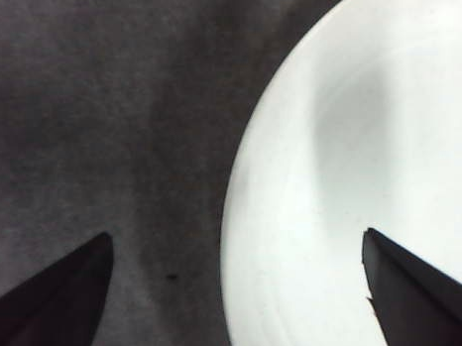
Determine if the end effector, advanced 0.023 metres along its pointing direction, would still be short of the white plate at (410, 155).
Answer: yes
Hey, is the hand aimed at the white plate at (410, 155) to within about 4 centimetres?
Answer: no
